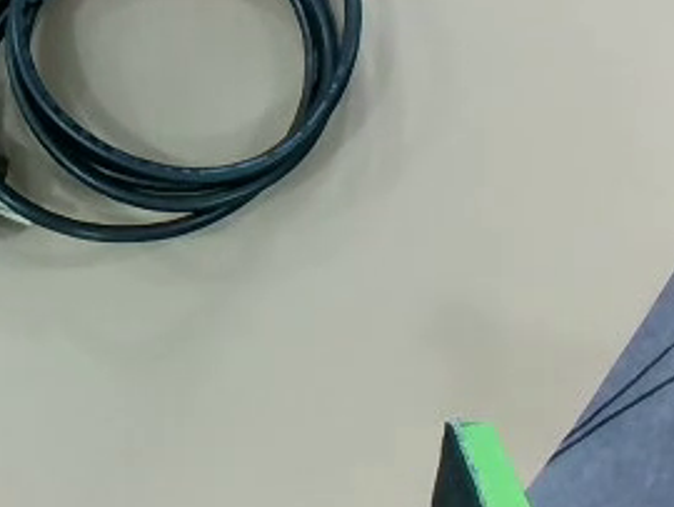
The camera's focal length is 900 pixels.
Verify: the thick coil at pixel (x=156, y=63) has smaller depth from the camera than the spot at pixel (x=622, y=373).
yep
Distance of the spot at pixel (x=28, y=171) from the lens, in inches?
The depth is 13.6 in.
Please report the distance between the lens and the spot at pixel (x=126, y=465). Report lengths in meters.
The spot at pixel (x=126, y=465) sits about 0.339 m away.
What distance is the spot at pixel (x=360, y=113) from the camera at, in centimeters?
It's roughly 35.1 cm from the lens.
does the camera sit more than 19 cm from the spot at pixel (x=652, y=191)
yep
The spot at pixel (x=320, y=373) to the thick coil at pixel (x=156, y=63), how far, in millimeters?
Approximately 139 mm.
